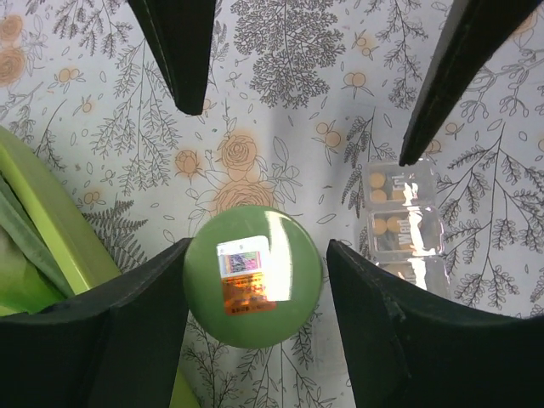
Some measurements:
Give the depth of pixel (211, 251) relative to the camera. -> 11.8 cm.
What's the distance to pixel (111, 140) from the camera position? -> 26.2 cm.
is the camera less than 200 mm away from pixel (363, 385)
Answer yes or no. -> Yes.
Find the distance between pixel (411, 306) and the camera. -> 7.5 cm.
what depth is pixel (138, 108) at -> 26.3 cm.
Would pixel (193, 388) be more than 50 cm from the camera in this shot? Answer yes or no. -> No.
